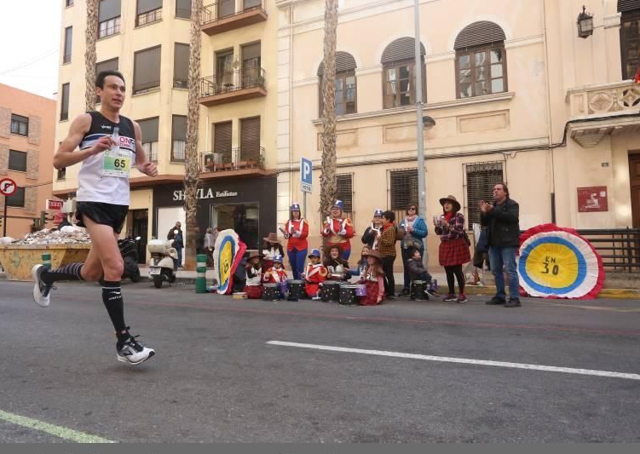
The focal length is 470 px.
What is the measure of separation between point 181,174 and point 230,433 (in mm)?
19446

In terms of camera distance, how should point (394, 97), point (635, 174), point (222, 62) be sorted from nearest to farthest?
point (635, 174)
point (394, 97)
point (222, 62)

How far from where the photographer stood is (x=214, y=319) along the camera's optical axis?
5.64 metres

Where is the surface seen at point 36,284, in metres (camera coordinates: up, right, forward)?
(-0.50, -2.43, 3.97)

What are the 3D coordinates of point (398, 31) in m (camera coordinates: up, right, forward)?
(6.74, 2.70, 16.28)

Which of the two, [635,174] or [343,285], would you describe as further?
[635,174]

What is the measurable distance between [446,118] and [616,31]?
4934 mm

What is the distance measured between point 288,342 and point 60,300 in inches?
207

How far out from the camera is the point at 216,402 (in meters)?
2.51

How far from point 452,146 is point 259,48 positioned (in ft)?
30.9

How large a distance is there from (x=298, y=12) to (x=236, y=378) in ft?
59.0

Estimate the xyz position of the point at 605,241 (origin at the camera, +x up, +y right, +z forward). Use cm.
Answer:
(-32, 619, 1028)

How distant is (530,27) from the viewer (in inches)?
564

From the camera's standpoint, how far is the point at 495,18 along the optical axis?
48.7 ft

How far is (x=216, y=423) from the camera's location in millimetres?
2198

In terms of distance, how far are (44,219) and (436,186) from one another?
92.8ft

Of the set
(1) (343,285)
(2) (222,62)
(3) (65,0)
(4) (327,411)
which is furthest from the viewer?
(3) (65,0)

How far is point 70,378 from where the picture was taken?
2.96 meters

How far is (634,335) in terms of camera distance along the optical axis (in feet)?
15.5

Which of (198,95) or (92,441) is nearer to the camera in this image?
(92,441)

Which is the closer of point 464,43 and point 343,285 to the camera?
point 343,285

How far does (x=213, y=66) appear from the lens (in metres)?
20.5

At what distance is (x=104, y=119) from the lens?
11.2 ft
